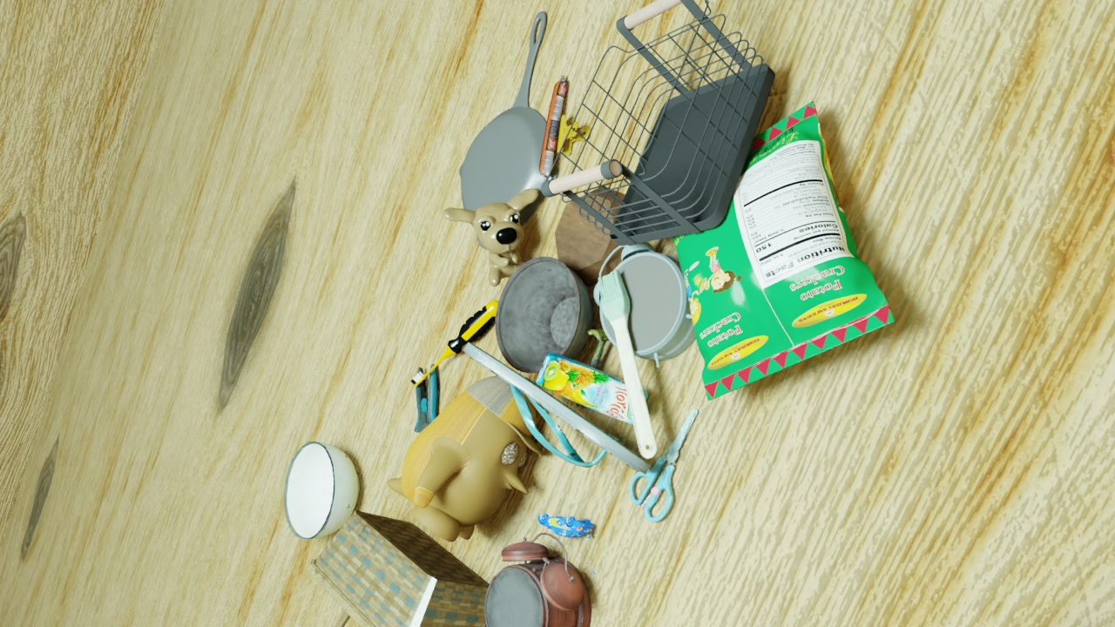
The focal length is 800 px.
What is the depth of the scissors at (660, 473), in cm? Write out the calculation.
Edge pixels: (690, 410), (660, 521)
Real size parallel to the image plane ≈ 12.8 cm
Apparent size = √((690 − 660)² + (521 − 410)²) = 115 px
Depth = focal length × real size ÷ apparent size = 800 × 12.8 ÷ 115 = 89.0 cm
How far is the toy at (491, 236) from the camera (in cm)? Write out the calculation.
Edge pixels: (444, 215), (539, 192)
Real size parallel to the image plane ≈ 13.2 cm
Apparent size = √((539 − 444)² + (215 − 192)²) = 98 px
Depth = focal length × real size ÷ apparent size = 800 × 13.2 ÷ 98 = 107.8 cm
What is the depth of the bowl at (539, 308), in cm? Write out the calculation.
Edge pixels: (535, 258), (535, 373)
Real size parallel to the image plane ≈ 14.5 cm
Apparent size = 373 − 258 = 115 px
Depth = focal length × real size ÷ apparent size = 800 × 14.5 ÷ 115 = 100.9 cm
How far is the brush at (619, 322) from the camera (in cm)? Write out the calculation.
Edge pixels: (606, 274), (655, 454)
Real size parallel to the image plane ≈ 20.7 cm
Apparent size = √((655 − 606)² + (454 − 274)²) = 187 px
Depth = focal length × real size ÷ apparent size = 800 × 20.7 ÷ 187 = 88.6 cm
